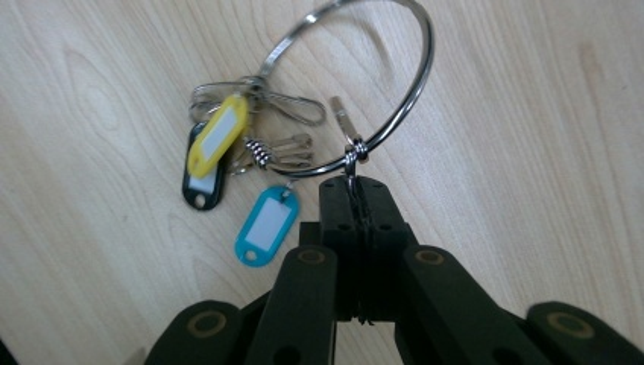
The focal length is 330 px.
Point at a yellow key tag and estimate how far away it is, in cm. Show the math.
Position in the image: (228, 120)
Edge pixels: (205, 126), (229, 144)
Size in the image = √((229 - 205)² + (144 - 126)²) = 30 px
Physical size ≈ 1.3 cm
Depth = focal length × physical size / size in the image = 330 × 1.3 / 30 = 14.3 cm
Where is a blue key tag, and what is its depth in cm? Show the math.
Position in the image: (274, 213)
Edge pixels: (246, 264), (287, 188)
Size in the image = √((287 - 246)² + (264 - 188)²) = 86 px
Physical size ≈ 4.4 cm
Depth = focal length × physical size / size in the image = 330 × 4.4 / 86 = 16.9 cm
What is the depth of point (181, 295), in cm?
18.3
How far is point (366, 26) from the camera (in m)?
0.16
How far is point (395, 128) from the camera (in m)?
0.17
